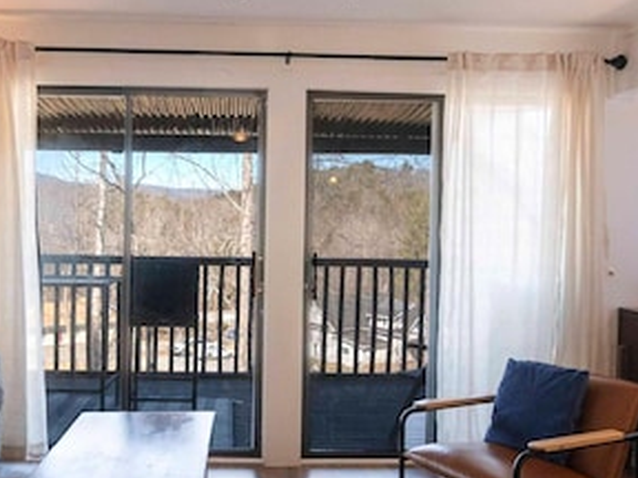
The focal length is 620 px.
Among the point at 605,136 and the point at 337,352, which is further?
the point at 337,352

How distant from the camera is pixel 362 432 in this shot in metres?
3.92

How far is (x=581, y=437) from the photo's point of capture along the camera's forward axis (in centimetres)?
255

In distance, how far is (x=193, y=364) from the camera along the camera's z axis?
417cm

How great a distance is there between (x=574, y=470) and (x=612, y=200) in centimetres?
174

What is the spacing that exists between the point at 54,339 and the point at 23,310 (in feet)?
2.38

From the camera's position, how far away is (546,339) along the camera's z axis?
3.61 meters

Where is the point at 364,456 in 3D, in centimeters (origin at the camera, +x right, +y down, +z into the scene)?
(24, 127, 365)

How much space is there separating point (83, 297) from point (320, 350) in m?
1.69

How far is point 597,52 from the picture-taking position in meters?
3.70

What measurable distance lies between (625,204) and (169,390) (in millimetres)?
3076

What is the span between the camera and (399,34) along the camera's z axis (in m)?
3.59

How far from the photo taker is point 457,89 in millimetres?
3530

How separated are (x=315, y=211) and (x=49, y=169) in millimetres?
1584

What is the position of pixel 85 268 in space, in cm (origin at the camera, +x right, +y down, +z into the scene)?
(-143, 18, 360)

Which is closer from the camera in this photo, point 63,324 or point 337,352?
point 63,324

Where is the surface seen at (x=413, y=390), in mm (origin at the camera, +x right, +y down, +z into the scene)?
(618, 1039, 4345)

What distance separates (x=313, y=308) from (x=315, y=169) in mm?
827

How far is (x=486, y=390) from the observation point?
11.8ft

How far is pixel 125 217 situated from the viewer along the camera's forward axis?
139 inches

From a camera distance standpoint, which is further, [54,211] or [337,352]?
[337,352]
